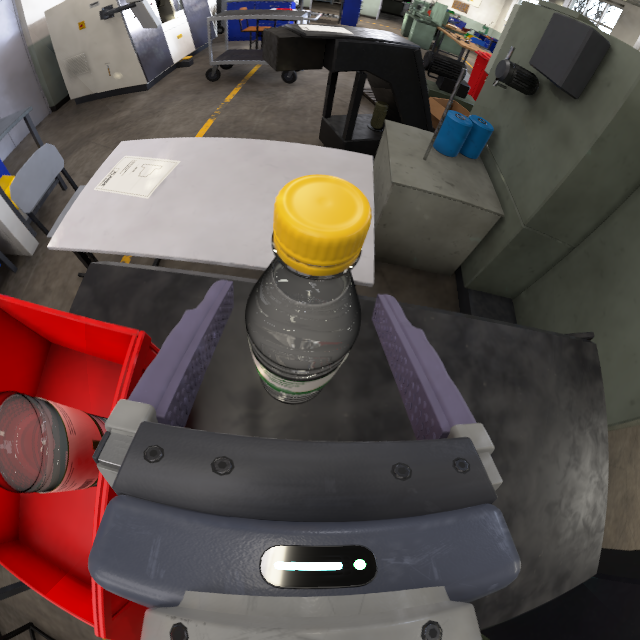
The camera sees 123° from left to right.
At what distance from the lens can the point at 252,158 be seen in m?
0.94

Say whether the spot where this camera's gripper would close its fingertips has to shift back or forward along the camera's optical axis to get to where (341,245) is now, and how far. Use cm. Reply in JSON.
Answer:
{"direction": "back", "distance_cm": 8.2}

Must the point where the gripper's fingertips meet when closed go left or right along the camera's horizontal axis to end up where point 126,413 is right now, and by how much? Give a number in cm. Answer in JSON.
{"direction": "left", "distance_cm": 4.4}

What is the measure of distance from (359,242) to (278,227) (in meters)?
0.03

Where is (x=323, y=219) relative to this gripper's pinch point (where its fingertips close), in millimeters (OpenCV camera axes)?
(10, -18, -83)

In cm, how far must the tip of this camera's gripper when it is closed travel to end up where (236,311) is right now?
15.5

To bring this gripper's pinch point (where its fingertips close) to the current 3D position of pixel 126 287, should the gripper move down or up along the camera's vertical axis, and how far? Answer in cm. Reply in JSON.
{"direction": "up", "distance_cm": 2.7}

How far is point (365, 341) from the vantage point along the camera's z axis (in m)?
0.31

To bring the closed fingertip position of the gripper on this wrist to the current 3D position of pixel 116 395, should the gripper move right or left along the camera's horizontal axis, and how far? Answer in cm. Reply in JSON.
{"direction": "left", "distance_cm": 10.2}

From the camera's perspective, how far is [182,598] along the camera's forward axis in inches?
1.09

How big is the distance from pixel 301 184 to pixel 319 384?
13.3cm

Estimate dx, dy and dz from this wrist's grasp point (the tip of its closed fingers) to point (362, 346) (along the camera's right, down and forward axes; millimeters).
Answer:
(52, 38, 136)

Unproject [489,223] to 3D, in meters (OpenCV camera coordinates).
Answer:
(0.862, -0.491, 1.298)

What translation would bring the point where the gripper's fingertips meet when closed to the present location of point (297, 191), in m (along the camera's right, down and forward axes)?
(0.002, -0.029, -0.080)

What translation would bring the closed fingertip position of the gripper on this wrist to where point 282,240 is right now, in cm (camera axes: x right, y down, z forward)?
(-0.3, -1.4, -7.8)

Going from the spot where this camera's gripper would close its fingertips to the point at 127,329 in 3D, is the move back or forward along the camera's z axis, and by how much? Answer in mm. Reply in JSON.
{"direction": "back", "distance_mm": 20}

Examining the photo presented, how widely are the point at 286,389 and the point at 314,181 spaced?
0.14m

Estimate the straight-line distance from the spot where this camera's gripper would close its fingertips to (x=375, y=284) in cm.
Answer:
155.3

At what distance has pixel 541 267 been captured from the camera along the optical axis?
1298 mm

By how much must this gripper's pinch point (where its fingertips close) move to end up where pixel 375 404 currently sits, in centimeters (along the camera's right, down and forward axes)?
(6.3, 9.4, 11.3)
